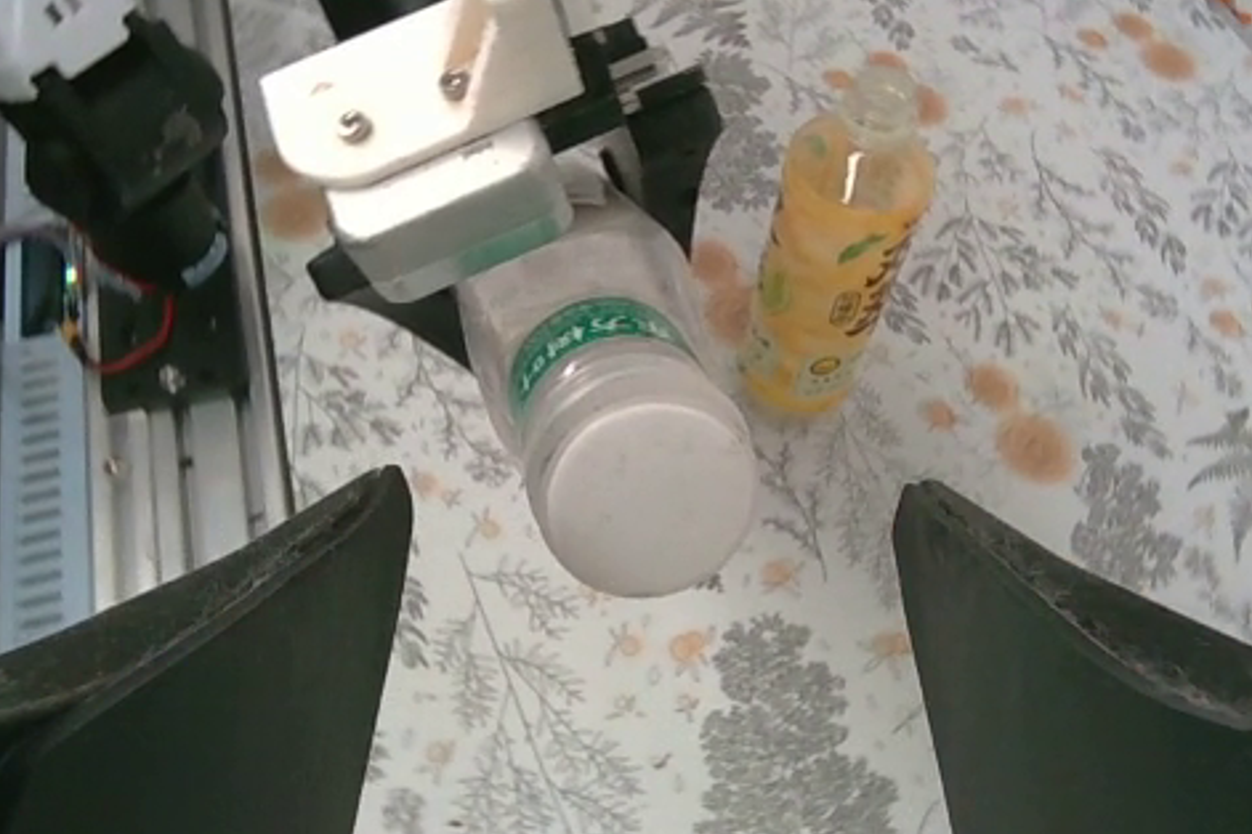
Input: Pick the bigger one in real life: the yellow bottle or the white cap at pixel (641, 460). Return JSON.
Output: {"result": "yellow bottle"}
Input: Horizontally in the photo, is the path from the yellow bottle to the white cap at pixel (641, 460) to the right or to the left? Return JSON.
Output: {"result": "left"}
Input: Imagine the robot picked up the white cap at pixel (641, 460) and placed it at the yellow bottle. Would it have moved the object closer to the camera or farther from the camera? Return JSON.
Output: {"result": "farther"}
Input: If the robot picked up the yellow bottle and carried it over to the white cap at pixel (641, 460), would it move up or down in the image? Return JSON.
Output: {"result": "down"}
